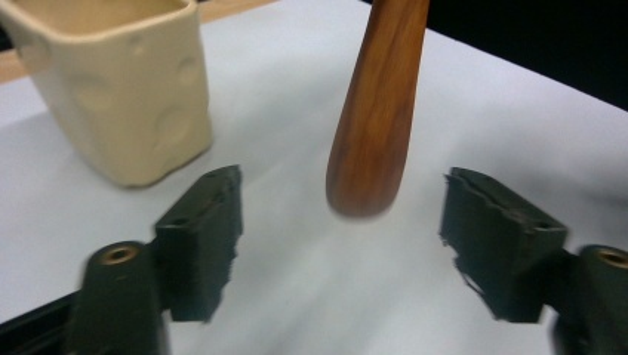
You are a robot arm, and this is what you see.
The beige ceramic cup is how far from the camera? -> 0.168 meters.
